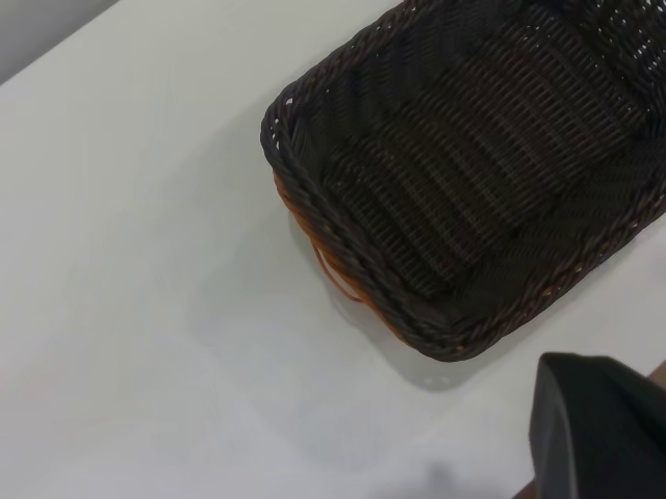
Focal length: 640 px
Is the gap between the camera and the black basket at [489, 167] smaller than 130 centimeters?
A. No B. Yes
B.
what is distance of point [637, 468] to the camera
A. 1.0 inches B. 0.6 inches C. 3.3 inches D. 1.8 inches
C.
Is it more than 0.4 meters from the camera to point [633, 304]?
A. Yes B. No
A.
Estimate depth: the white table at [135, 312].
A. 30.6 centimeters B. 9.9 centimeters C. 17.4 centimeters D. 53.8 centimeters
D.
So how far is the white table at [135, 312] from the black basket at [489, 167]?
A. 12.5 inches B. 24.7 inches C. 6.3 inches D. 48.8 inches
A.
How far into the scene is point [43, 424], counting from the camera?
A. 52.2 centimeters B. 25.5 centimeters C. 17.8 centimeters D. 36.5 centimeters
A.
